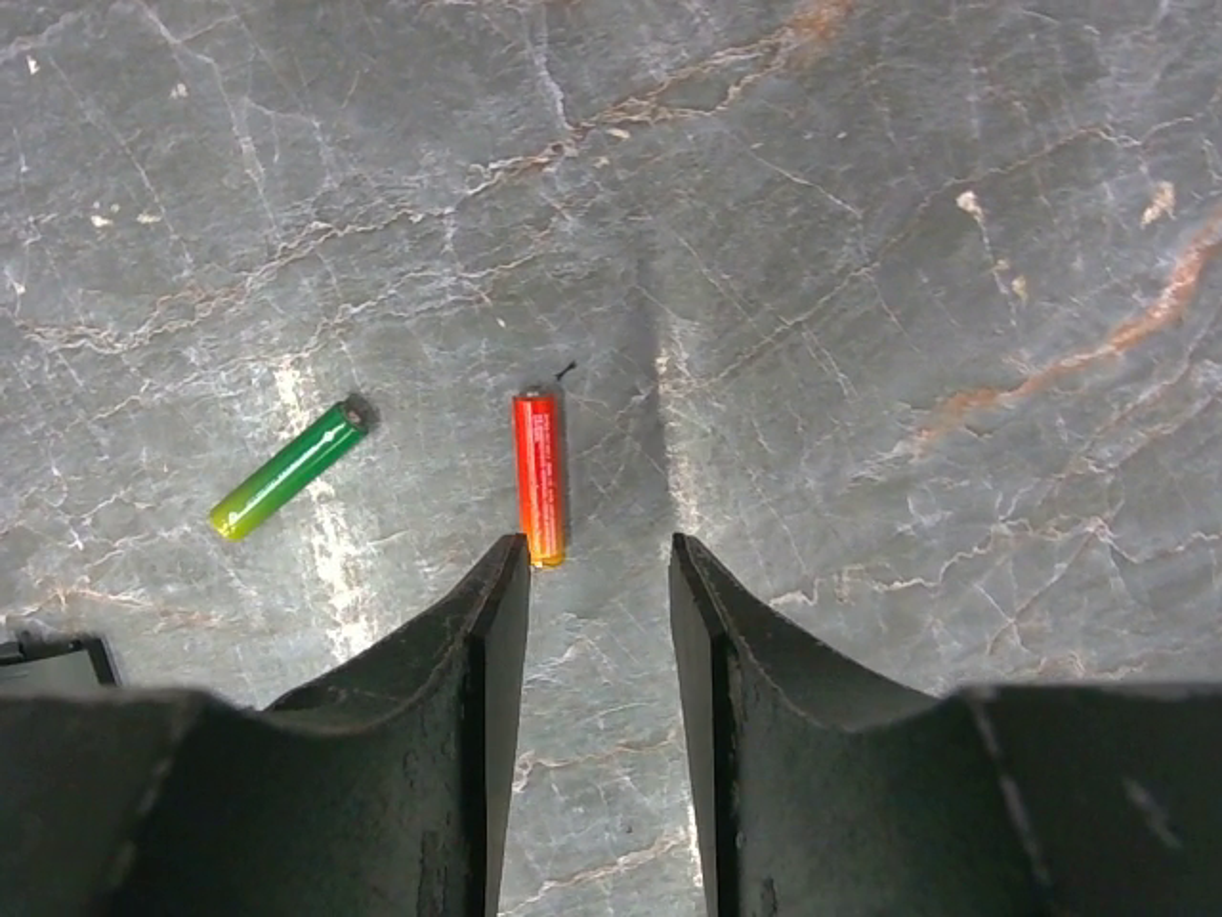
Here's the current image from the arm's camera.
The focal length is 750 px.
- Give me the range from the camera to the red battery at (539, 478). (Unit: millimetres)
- Roughly 179 millimetres.
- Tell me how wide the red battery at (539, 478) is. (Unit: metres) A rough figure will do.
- About 0.01 metres, judging by the image.
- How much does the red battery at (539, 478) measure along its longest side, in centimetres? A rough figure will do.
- I'd put the red battery at (539, 478) at 4 centimetres.
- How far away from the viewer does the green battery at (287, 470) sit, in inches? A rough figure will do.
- Estimated at 7 inches.
